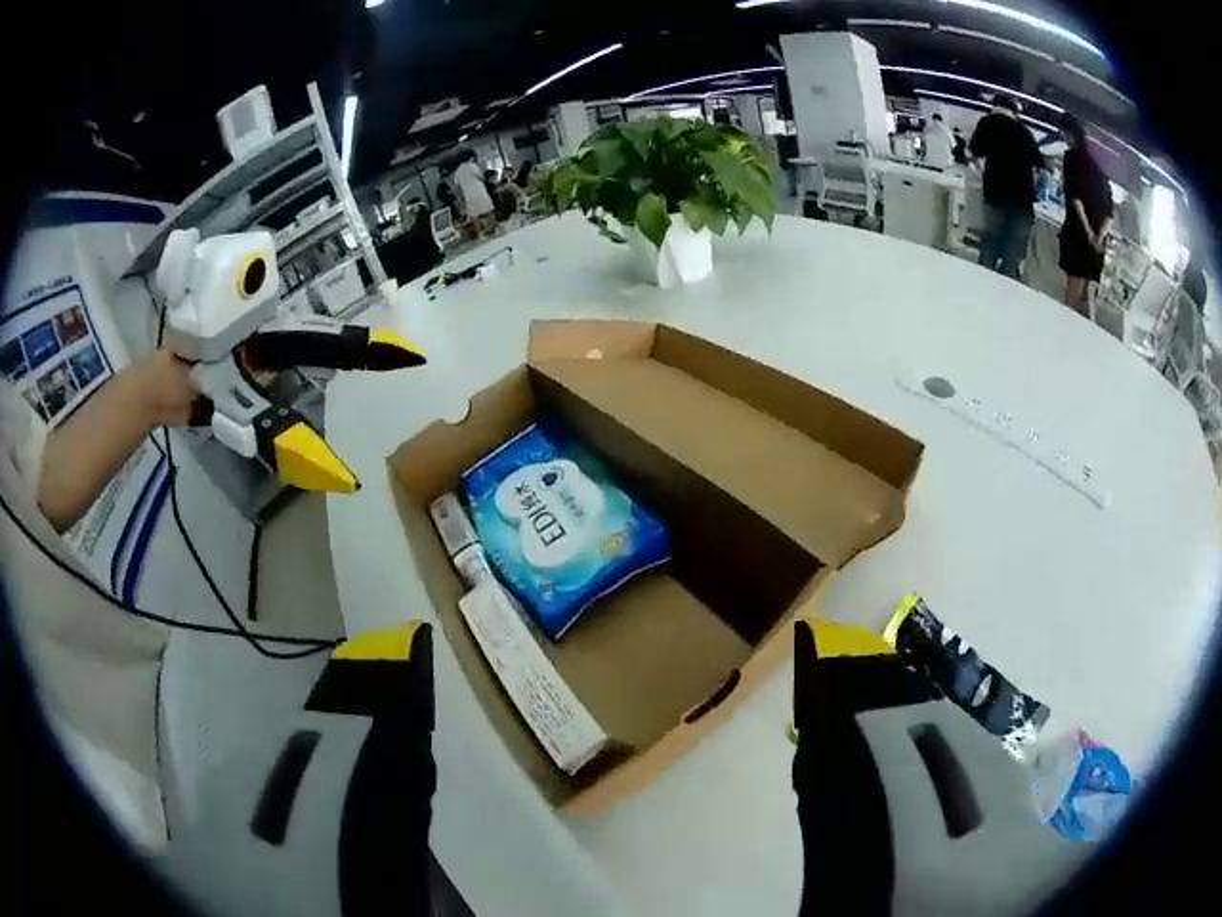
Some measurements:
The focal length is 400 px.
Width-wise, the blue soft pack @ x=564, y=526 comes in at 104 mm.
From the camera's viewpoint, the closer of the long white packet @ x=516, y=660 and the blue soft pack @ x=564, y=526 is the long white packet.
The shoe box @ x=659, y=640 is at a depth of 232 mm.
